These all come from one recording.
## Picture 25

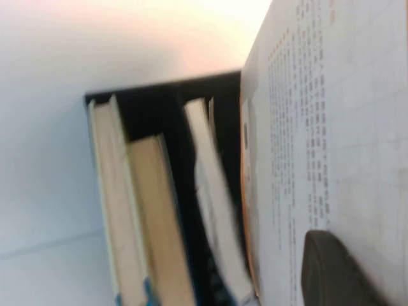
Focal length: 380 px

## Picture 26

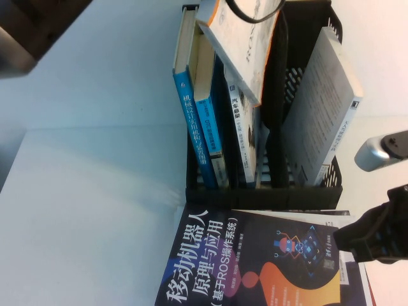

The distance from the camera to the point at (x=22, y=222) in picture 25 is 49.4 centimetres.
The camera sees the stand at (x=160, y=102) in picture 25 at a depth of 38.9 centimetres.
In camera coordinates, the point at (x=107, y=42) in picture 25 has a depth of 34.2 centimetres.
